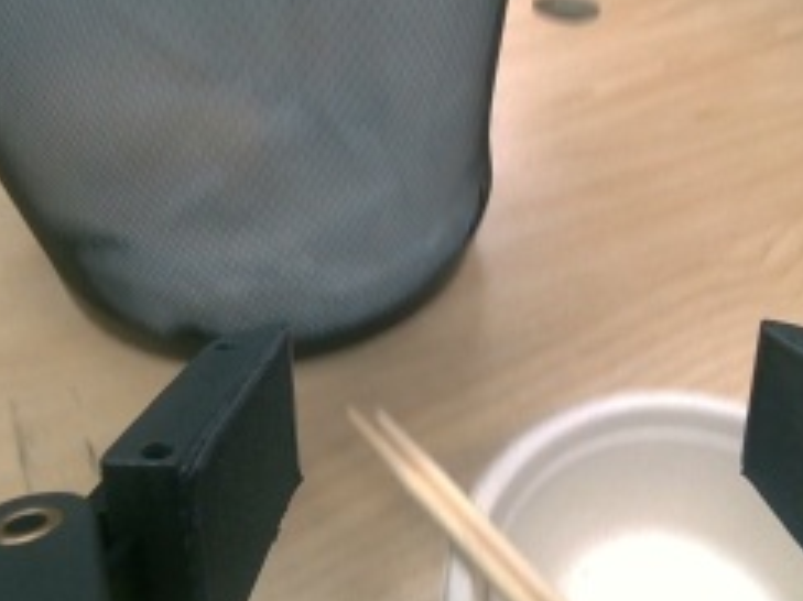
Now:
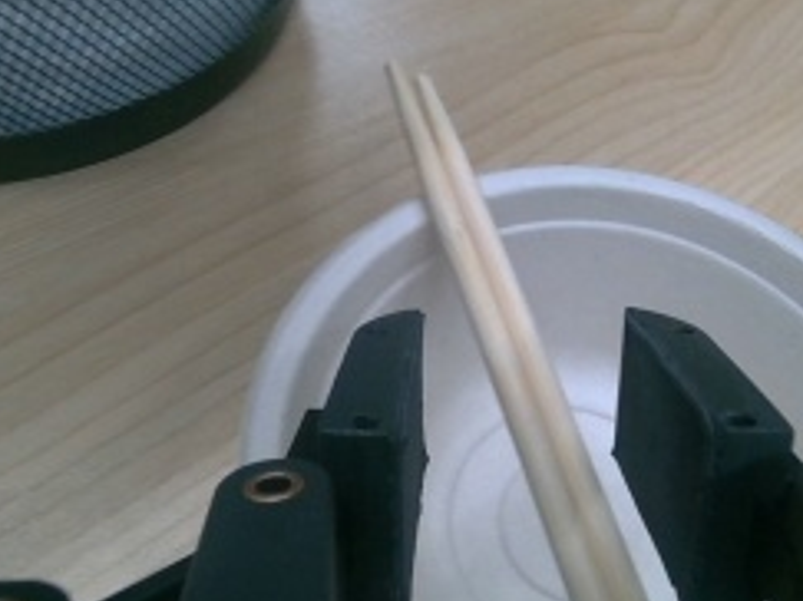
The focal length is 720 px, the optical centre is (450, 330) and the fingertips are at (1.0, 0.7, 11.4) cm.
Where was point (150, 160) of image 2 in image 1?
[370, 354]
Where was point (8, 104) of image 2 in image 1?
[282, 316]
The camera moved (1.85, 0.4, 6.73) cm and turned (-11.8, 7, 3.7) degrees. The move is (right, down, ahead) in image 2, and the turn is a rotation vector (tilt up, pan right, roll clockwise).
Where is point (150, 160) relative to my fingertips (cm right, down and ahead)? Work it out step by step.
In image 1: (370, 354)
Lens distortion: small
With the camera's turn undone = (370, 354) rotated by (11.8, -7, -3.7) degrees = (274, 212)
Parallax in x = 274 - 150 = 124 px
Pixels from centre = 274 - 450 = -176 px
Depth = (focal length · move right - pixels from centre · move ahead) / parallax = (720 · 1.85 - (-176) · 6.73) / 124 = (1332 - (-1184.48)) / 124 = 2516.48 / 124 = 20.3 cm
Right of the camera = (x - centre x) · depth / focal length = (150 - 450) · 20.3 / 720 = -8.5 cm
Down from the camera = (y - centre y) · depth / focal length = (160 - 330) · 20.3 / 720 = -4.8 cm
Offset = (right, down, depth) - fingertips = (-8.5, -4.8, 20.3) - (1.0, 0.7, 11.4) = (-9.5, -5.5, 8.9) cm
Between the fingers? no
